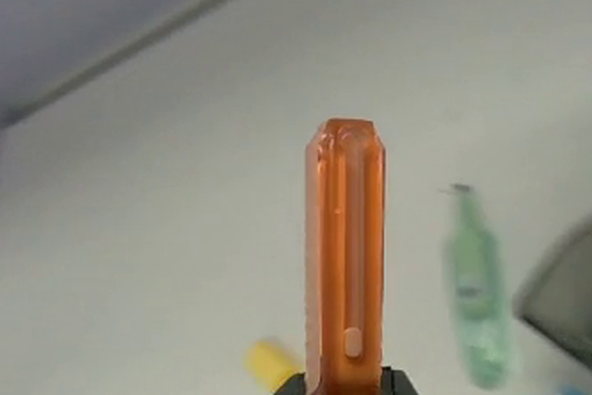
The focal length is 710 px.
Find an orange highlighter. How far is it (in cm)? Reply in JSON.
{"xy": [344, 153], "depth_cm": 12.3}
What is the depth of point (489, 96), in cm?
41.5
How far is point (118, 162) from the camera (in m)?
0.67
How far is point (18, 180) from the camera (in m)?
0.81
